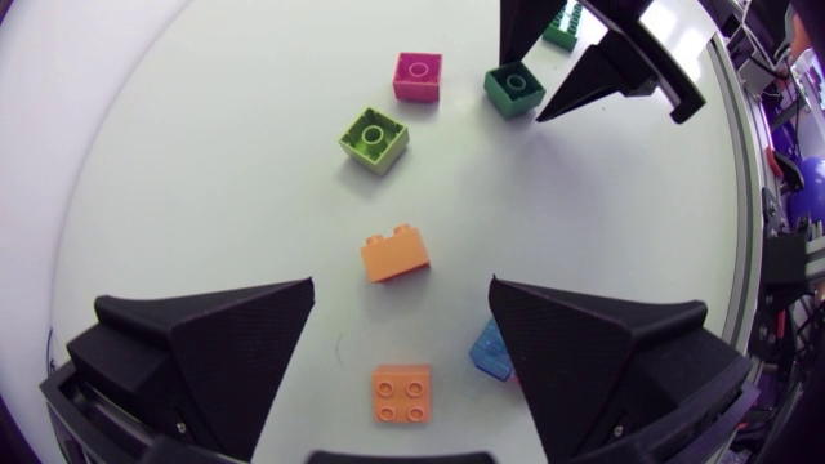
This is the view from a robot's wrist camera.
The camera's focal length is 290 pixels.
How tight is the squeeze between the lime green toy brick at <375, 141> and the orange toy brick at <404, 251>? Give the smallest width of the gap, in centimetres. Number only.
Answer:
4.0
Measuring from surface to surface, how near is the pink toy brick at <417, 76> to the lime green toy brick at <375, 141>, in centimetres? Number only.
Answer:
2.0
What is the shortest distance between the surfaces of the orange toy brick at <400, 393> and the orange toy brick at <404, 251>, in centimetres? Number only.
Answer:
4.8
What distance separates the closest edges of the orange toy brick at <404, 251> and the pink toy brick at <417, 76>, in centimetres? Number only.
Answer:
9.5
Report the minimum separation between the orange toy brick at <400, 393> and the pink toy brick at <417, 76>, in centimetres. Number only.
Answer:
16.7
